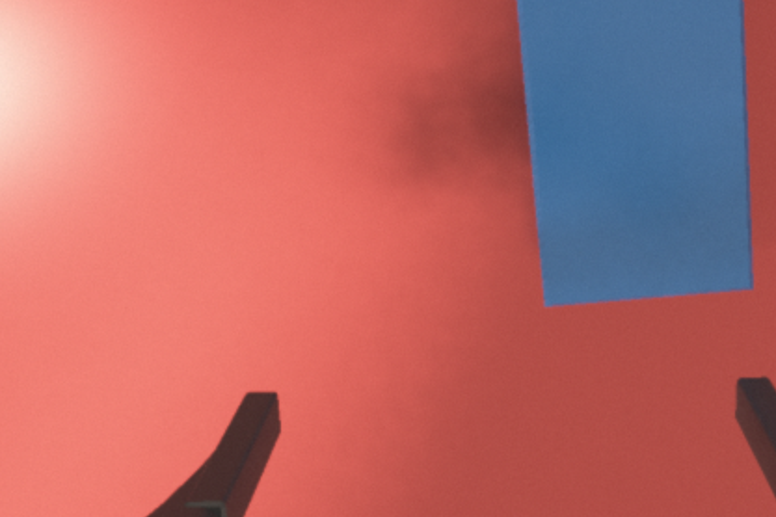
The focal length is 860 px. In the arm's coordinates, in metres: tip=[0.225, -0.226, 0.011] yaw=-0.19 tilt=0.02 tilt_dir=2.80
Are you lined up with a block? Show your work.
Block: at (635, 88)
Where the gripper would land: (508, 249)
Error right in the image ≈ 0.029 m
Error up in the image ≈ 0.046 m
Image right, in the arm's axes = (cos(yaw), sin(yaw)) = (cos(-0.19), sin(-0.19)) = (0.982, -0.189)
Image up, in the arm's axes = (-sin(yaw), cos(yaw)) = (0.189, 0.982)
Move = error right × image right + error up × image up = 0.029 × (0.982, -0.189) + 0.046 × (0.189, 0.982) = (0.037, 0.040) m
New position = tip + move = (0.225, -0.226) + (0.037, 0.040) = (0.262, -0.186) m
Distance to move = √(0.037² + 0.040²) = 0.054 m
Lined up (within 0.02 m)? 0.054 ≥ 0.02, so no
